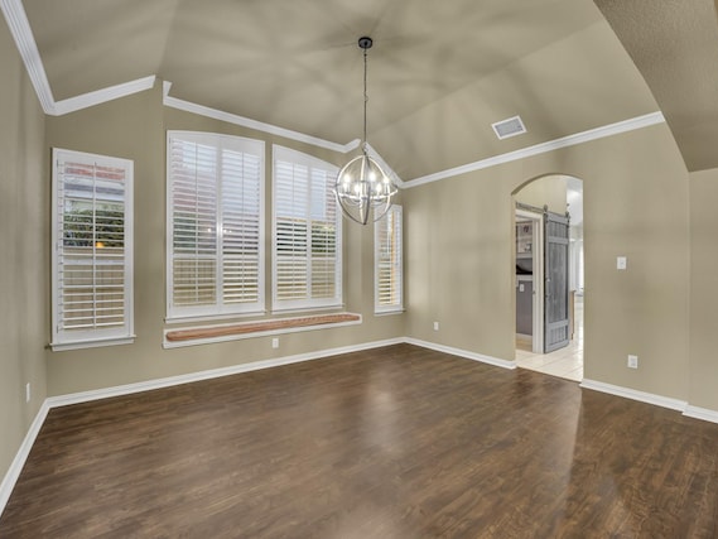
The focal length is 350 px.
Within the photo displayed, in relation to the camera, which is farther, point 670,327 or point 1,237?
point 670,327

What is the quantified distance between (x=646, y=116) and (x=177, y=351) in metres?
5.53

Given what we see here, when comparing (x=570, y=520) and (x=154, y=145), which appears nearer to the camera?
(x=570, y=520)

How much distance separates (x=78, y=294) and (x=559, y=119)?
210 inches

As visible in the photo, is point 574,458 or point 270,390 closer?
point 574,458

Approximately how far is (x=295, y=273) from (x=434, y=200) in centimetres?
254

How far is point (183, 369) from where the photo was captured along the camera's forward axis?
4149mm

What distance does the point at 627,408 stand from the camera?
3.31 meters

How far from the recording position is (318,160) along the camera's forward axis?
543cm

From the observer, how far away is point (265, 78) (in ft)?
12.9

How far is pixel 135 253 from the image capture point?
12.6ft

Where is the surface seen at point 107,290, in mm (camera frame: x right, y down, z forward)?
(-2582, 221, 3713)

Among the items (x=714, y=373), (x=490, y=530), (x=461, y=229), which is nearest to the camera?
(x=490, y=530)

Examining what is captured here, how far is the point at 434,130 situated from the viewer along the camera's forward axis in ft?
15.8

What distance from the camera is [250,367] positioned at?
15.2 ft

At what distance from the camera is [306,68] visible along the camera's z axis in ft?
12.4

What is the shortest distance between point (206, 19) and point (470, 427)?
13.5ft

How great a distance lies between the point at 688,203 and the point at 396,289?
4.00 meters

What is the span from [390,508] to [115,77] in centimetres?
432

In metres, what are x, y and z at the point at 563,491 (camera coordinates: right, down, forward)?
(1.25, 1.36, 2.11)

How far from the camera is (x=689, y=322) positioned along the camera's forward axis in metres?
3.16

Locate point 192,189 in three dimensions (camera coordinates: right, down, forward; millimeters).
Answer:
(-2031, -973, 4372)

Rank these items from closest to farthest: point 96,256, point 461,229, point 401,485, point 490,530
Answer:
point 490,530
point 401,485
point 96,256
point 461,229
